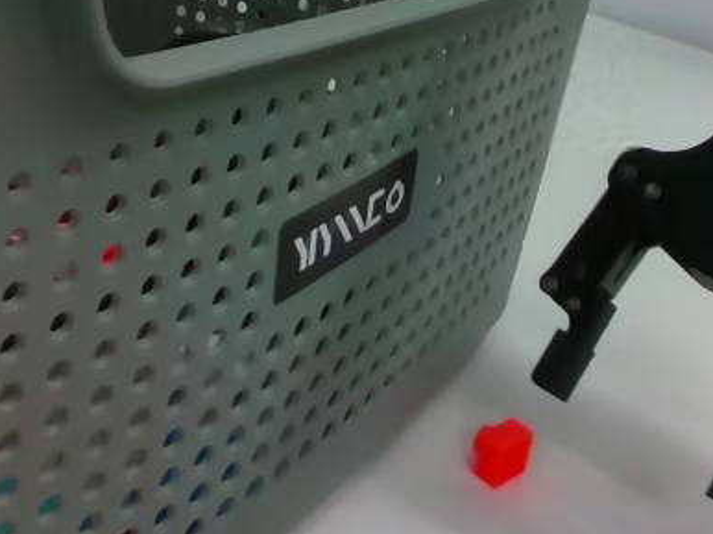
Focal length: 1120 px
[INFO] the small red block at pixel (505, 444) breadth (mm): 18
